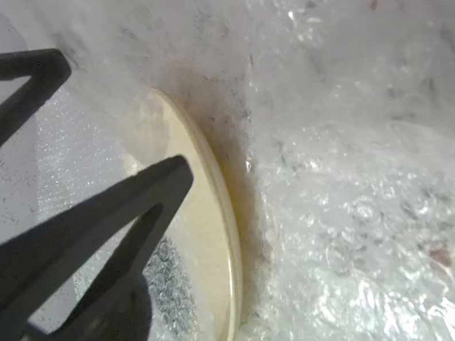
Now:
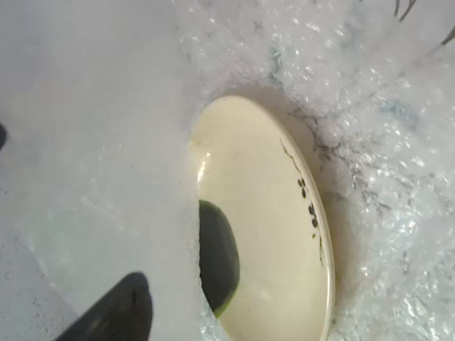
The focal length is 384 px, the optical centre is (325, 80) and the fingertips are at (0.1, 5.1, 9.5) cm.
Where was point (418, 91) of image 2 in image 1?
[319, 30]
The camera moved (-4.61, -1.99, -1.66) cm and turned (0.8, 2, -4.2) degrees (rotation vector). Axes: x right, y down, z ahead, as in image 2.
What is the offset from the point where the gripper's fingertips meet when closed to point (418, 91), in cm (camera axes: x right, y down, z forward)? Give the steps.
Same point in image 1: (319, 30)
Lens distortion: small
Corrected for the turn = (319, 30) rotated by (-0.8, -2, 4.2) degrees = (309, 35)
Shift in x = 309 - 418 = -109 px
Pixels from centre = 309 - 325 = -16 px
Depth = (focal length × move right - pixels from centre × move ahead) / shift = (384 × (-4.61) - (-16) × (-1.66)) / (-109) = (-1770.24 - 26.56) / (-109) = -1796.8 / (-109) = 16.5 cm
Right of the camera = (x - centre x) × depth / focal length = (418 - 325) × 16.5 / 384 = 4.0 cm
Down from the camera = (y - centre y) × depth / focal length = (91 - 80) × 16.5 / 384 = 0.5 cm
From the fingertips = (right, down, depth) - fingertips = (4.0, 0.5, 16.5) - (0.1, 5.1, 9.5) = (3.9, -4.6, 7.0) cm
If I closed now, would that point be between the fingertips? no
